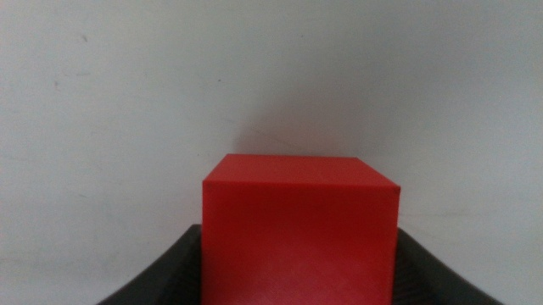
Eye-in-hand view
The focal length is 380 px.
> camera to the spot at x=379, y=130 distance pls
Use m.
It's 0.147 metres away.
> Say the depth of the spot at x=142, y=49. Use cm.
Roughly 13.9 centimetres.
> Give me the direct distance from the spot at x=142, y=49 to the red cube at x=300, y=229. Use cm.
Estimated: 8.8 centimetres.
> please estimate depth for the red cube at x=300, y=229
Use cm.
The red cube at x=300, y=229 sits about 9.7 centimetres away.
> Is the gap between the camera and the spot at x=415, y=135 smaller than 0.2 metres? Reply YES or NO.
YES
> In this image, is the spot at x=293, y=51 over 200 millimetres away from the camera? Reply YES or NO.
NO
